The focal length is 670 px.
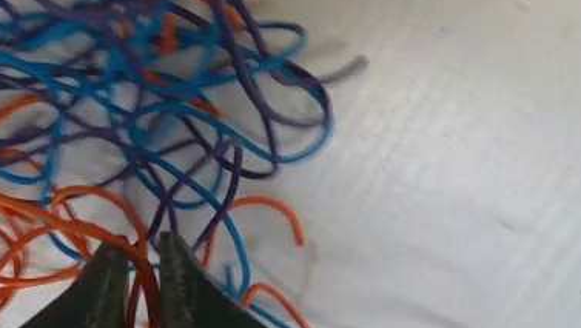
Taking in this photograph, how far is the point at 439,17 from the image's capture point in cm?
16.7

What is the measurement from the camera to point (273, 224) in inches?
6.97

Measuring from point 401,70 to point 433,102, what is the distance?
11mm

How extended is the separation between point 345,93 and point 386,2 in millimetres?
23

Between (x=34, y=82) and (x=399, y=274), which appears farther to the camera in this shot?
(x=399, y=274)

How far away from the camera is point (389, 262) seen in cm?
18.3

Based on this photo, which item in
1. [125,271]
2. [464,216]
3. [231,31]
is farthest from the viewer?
[464,216]

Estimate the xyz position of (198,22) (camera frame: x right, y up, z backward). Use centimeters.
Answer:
(-2.3, 3.5, -16.0)

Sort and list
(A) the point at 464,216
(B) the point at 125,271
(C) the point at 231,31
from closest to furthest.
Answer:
(B) the point at 125,271, (C) the point at 231,31, (A) the point at 464,216

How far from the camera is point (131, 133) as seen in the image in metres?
0.17

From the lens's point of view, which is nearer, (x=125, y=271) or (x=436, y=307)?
(x=125, y=271)

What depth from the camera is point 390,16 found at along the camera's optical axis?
166 millimetres

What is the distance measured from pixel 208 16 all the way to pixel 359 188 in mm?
58

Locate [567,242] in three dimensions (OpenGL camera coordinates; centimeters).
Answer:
(6.8, -2.0, -18.5)

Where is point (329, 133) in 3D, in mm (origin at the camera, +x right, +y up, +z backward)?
(8, 8, -172)

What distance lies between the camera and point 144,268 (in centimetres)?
11.8

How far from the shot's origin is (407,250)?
18.2 centimetres

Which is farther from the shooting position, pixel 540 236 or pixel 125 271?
pixel 540 236

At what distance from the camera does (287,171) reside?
0.570 feet

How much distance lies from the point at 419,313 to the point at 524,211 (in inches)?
1.46

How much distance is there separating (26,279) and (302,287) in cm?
7.6

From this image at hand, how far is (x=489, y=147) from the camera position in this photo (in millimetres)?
177

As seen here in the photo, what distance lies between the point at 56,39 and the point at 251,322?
0.10m
